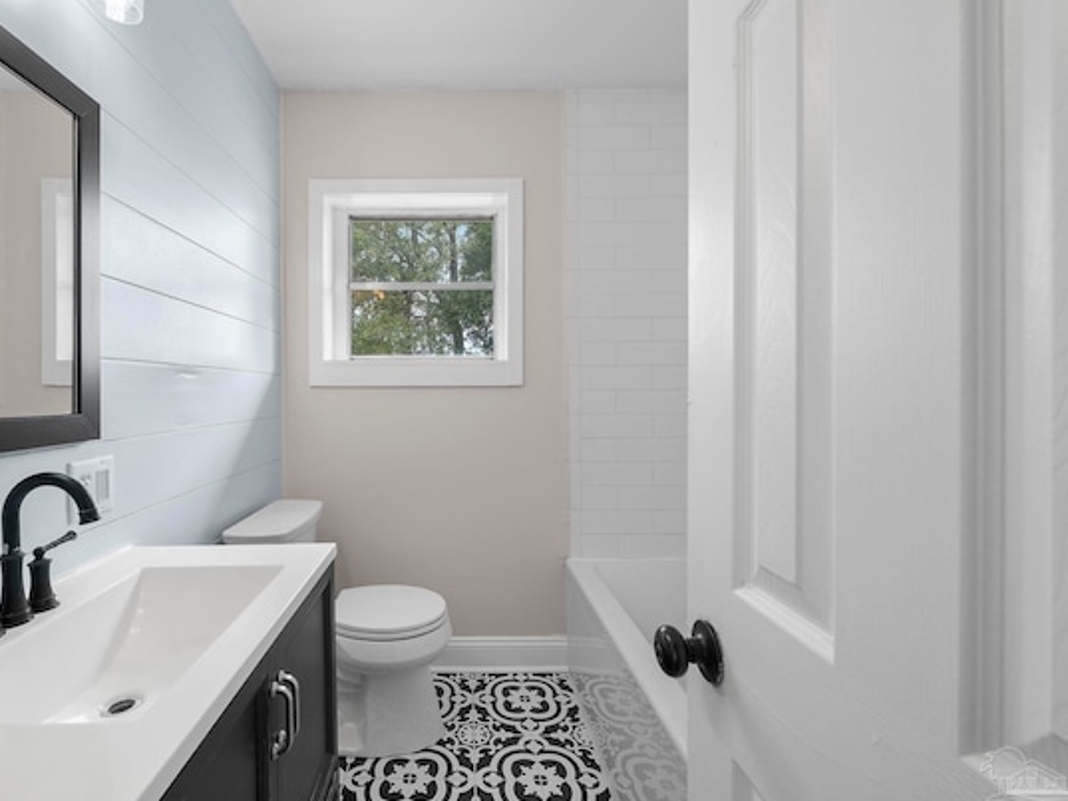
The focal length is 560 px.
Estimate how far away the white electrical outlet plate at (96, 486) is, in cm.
115.5
